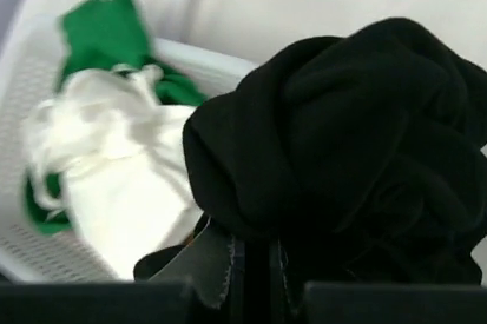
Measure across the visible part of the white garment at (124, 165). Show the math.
Real span ≈ 17.1 cm
Edge pixels: (60, 93), (186, 234)
Span in pixels = √((186 - 60)² + (234 - 93)²) = 189 px
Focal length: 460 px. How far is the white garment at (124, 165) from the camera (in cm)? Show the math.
Distance from the camera = focal length × real span / span in pixels = 460 × 17.1 / 189 = 41.6 cm
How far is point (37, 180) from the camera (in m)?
0.431
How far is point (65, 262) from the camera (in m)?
0.486
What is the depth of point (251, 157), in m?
0.117
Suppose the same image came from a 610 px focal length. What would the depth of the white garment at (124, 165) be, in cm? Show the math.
Distance from the camera = focal length × real span / span in pixels = 610 × 17.1 / 189 = 55.2 cm
